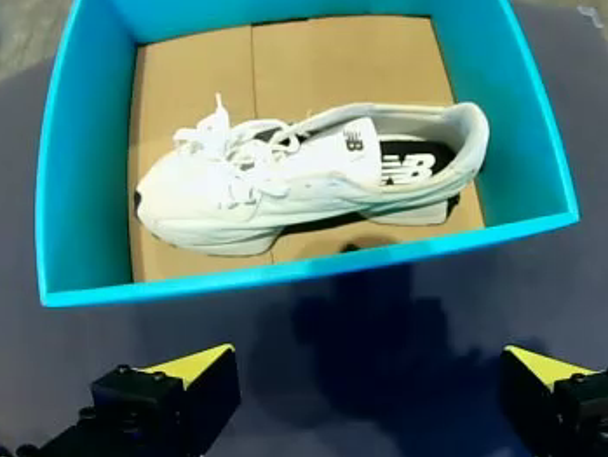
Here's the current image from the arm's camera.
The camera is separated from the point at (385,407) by 0.316 m.
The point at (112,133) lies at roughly 0.322 m from the camera.
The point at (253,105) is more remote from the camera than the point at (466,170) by 0.117 m.
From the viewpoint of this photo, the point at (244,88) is 0.361 m away.
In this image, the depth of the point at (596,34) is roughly 0.374 m.
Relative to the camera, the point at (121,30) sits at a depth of 0.326 m.
